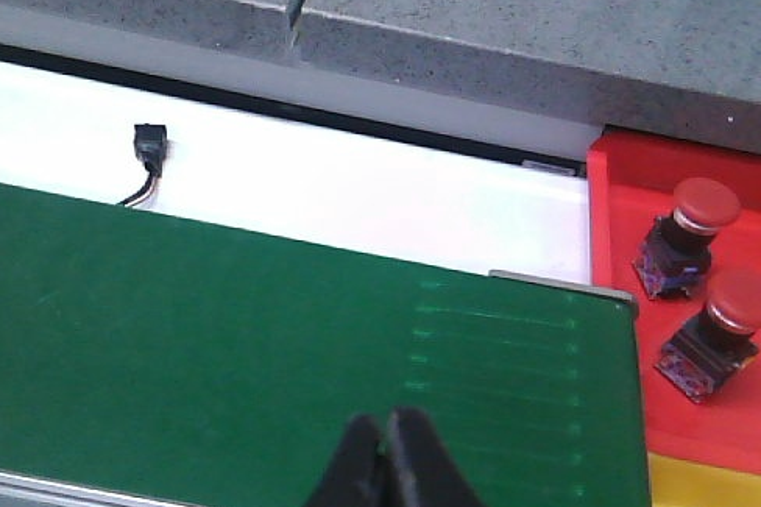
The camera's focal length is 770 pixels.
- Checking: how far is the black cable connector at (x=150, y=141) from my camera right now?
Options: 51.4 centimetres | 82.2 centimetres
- 51.4 centimetres
